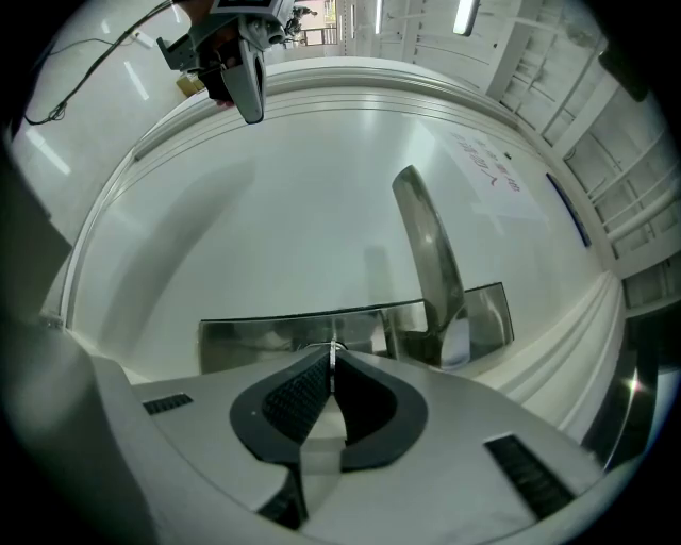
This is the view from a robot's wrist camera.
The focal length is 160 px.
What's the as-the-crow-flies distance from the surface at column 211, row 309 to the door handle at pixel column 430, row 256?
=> roughly 197 millimeters
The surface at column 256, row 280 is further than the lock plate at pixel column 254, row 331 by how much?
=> roughly 22 millimeters
